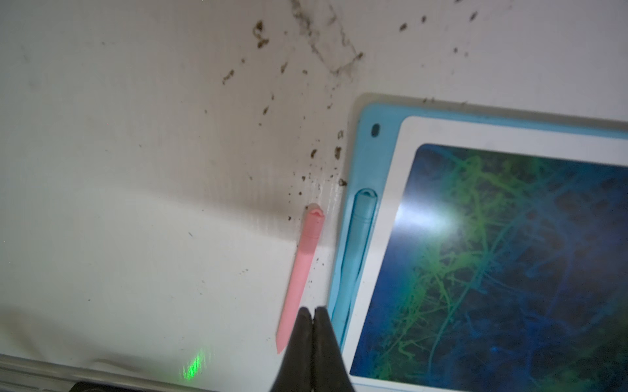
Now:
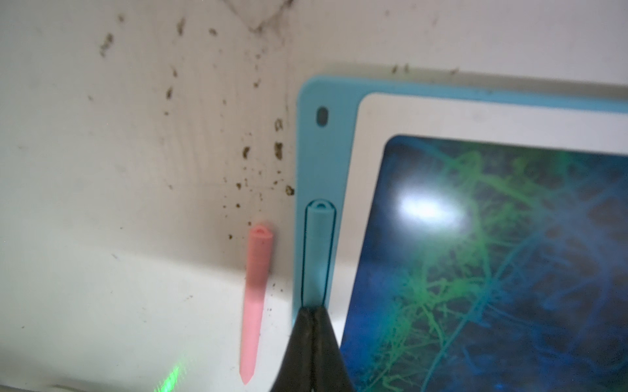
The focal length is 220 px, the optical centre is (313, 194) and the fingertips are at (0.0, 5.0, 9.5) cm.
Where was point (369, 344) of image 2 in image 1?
[391, 310]
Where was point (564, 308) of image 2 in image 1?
[542, 276]
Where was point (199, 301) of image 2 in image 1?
[252, 275]
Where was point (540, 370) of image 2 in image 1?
[526, 333]
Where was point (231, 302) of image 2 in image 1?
[280, 275]
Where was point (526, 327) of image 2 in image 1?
[514, 293]
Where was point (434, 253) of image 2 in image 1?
[446, 231]
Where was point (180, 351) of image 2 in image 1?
[225, 321]
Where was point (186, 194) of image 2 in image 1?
[261, 183]
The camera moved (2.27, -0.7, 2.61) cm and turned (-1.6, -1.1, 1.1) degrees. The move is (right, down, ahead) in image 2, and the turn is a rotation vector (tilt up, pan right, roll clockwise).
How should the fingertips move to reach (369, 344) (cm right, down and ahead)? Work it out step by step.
In image 1: (391, 310)
Lens distortion: small
Without the rotation = (391, 310) rotated by (1.6, 1.1, -1.1) degrees = (397, 302)
Disparity in y = 302 - 344 = -42 px
Pixels from centre = 302 - 194 = 108 px
Depth = (focal length × move down - pixels from centre × move ahead) / disparity = (220 × (-0.7) - 108 × 2.61) / (-42) = (-154 - 281.88) / (-42) = -435.88 / (-42) = 10.4 cm
Right of the camera ≈ 2.7 cm
Down from the camera ≈ 6.6 cm
Offset = (right, down, depth) - fingertips = (2.7, 6.6, 10.4) - (0.0, 5.0, 9.5) = (2.7, 1.6, 0.9) cm
Would closing now pinch that exact spot? no
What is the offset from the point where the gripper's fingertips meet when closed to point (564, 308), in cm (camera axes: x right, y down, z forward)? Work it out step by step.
In image 1: (542, 276)
Lens distortion: small
Without the rotation = (542, 276) rotated by (1.6, 1.1, -1.1) degrees = (550, 266)
Disparity in y = 266 - 308 = -42 px
Pixels from centre = 266 - 194 = 72 px
Depth = (focal length × move down - pixels from centre × move ahead) / disparity = (220 × (-0.7) - 72 × 2.61) / (-42) = (-154 - 187.92) / (-42) = -341.92 / (-42) = 8.1 cm
Right of the camera ≈ 9.4 cm
Down from the camera ≈ 4.0 cm
Offset = (right, down, depth) - fingertips = (9.4, 4.0, 8.1) - (0.0, 5.0, 9.5) = (9.4, -1.0, -1.4) cm
Would closing now pinch that exact spot? no
